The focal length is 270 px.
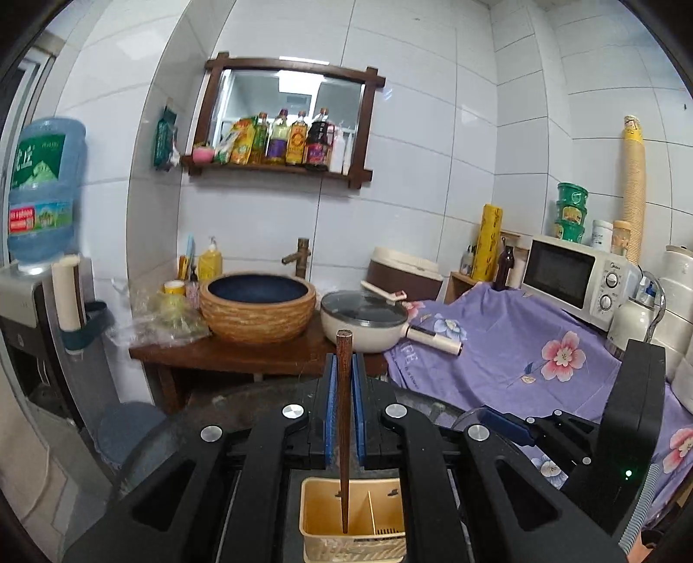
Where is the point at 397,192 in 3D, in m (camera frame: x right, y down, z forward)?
(0.227, -0.434, 1.096)

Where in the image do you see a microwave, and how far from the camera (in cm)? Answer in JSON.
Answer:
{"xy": [572, 277], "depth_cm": 68.0}

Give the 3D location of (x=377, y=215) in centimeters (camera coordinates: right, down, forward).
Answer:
(13.3, -32.7, 110.9)

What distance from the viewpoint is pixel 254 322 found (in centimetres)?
67.8

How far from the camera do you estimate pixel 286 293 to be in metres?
0.948

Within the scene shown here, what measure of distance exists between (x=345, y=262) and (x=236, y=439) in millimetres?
1085

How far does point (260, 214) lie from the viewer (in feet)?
3.276

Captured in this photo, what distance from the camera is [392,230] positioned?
3.753 ft

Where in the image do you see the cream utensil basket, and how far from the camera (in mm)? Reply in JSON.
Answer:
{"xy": [312, 511], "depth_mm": 222}

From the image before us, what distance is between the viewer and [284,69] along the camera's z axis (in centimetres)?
78.8

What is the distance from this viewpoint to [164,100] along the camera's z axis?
1.740 feet

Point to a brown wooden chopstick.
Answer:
[344, 433]

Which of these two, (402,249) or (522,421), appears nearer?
(522,421)

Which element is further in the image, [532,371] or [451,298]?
[451,298]

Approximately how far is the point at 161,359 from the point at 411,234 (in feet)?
3.604

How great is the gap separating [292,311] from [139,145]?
0.684 metres

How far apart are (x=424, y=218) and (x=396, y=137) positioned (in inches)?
15.75

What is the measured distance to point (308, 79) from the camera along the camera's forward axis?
0.854 metres

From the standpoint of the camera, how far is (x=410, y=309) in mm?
921

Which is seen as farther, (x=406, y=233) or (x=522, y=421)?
(x=406, y=233)
